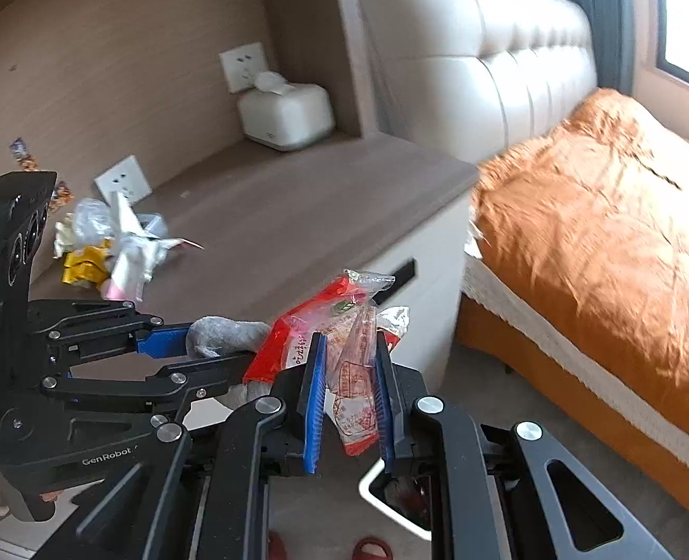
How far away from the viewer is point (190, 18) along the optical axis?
0.368 metres

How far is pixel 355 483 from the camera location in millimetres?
807

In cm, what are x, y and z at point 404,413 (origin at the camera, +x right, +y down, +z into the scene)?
(1.6, 3.5, 7.9)

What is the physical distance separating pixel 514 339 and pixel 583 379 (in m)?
0.207

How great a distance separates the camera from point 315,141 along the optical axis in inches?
19.38

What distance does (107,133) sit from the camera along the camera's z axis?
1.300ft

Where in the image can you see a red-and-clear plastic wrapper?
(344, 341)

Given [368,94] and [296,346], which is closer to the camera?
[296,346]

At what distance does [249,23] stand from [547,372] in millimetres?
995

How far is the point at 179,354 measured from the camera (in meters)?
0.160

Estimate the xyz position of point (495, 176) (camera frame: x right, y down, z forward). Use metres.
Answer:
(0.364, -0.247, 0.692)

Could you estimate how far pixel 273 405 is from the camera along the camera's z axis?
7.8 centimetres

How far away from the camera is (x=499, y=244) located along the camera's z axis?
2.106 feet

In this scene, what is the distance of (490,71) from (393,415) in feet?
2.797

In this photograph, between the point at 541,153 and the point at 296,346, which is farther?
the point at 541,153

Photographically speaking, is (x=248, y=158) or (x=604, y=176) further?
(x=604, y=176)

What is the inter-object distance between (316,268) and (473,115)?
0.592 metres

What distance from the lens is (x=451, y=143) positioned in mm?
645
